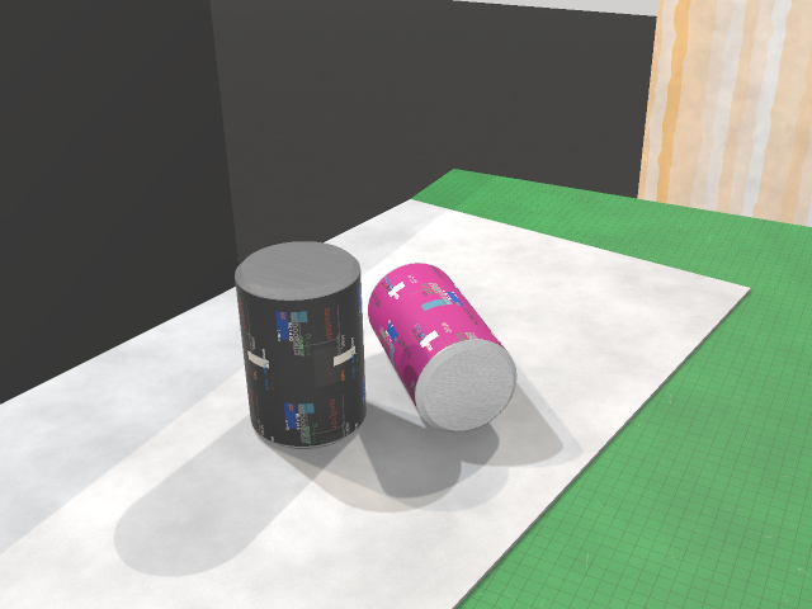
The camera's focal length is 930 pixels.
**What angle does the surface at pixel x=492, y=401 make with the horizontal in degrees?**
90 deg

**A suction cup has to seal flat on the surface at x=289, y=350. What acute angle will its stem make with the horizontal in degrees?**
0 deg

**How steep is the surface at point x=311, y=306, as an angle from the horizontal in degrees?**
90 deg

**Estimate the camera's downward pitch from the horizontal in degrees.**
28 deg

